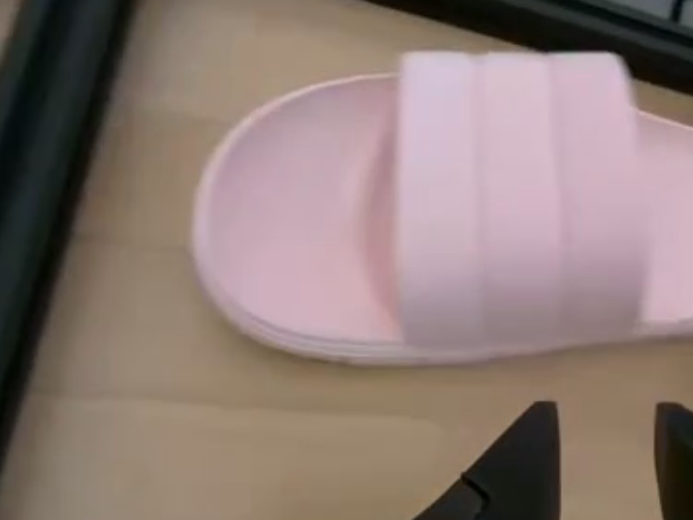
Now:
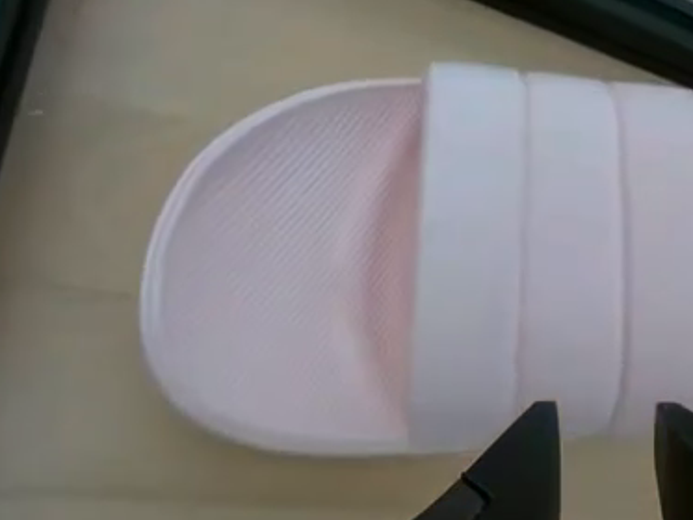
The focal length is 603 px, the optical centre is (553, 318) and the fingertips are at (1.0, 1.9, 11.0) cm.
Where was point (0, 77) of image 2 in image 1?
[94, 91]
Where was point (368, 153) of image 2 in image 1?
[360, 128]
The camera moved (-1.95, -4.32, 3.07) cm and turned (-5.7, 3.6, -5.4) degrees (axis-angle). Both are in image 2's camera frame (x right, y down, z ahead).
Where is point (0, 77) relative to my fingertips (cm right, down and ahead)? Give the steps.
Same point in image 1: (94, 91)
Lens distortion: small
Corrected for the turn = (94, 91) rotated by (5.7, -3.6, 5.4) degrees = (35, -44)
Disparity in y = -44 - 77 = -121 px
Pixels from centre = -44 - 318 = -362 px
Depth = (focal length · move down - pixels from centre · move ahead) / disparity = (603 · (-4.32) - (-362) · 3.07) / (-121) = (-2604.96 - (-1111.34)) / (-121) = -1493.62 / (-121) = 12.3 cm
Right of the camera = (x - centre x) · depth / focal length = (0 - 553) · 12.3 / 603 = -11.3 cm
Down from the camera = (y - centre y) · depth / focal length = (77 - 318) · 12.3 / 603 = -4.9 cm
From the fingertips = (right, down, depth) - fingertips = (-11.3, -4.9, 12.3) - (1.0, 1.9, 11.0) = (-12.3, -6.8, 1.3) cm
If I closed now, would that point be between the fingertips? no
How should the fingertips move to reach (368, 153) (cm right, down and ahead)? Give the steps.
Same point in image 1: (360, 128)
Lens distortion: small
Corrected for the turn = (360, 128) rotated by (5.7, -3.6, 5.4) degrees = (332, 34)
Disparity in y = 34 - 153 = -119 px
Pixels from centre = 34 - 318 = -284 px
Depth = (focal length · move down - pixels from centre · move ahead) / disparity = (603 · (-4.32) - (-284) · 3.07) / (-119) = (-2604.96 - (-871.88)) / (-119) = -1733.08 / (-119) = 14.6 cm
Right of the camera = (x - centre x) · depth / focal length = (368 - 553) · 14.6 / 603 = -4.5 cm
Down from the camera = (y - centre y) · depth / focal length = (153 - 318) · 14.6 / 603 = -4.0 cm
From the fingertips = (right, down, depth) - fingertips = (-4.5, -4.0, 14.6) - (1.0, 1.9, 11.0) = (-5.5, -5.9, 3.6) cm
If I closed now, would that point be between the fingertips? no
